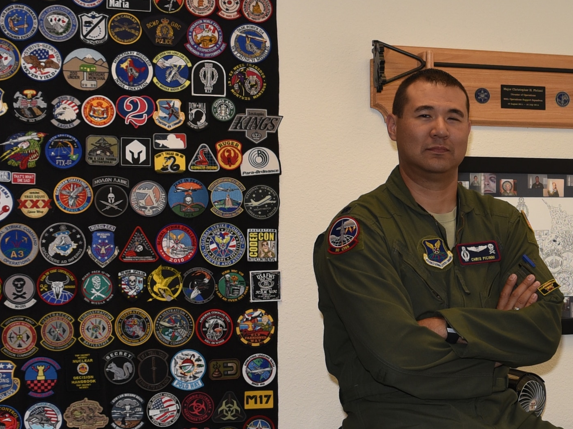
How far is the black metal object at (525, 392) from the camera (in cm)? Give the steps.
Opposite edges: (510, 368), (541, 415)
True size: about 15.2 cm
Apparent size = sqrt((541 - 510)^2 + (415 - 368)^2) = 56 px
Focal length: about 720 px
Distance = focal length * true size / apparent size = 720 * 15.2 / 56 = 195.4 cm
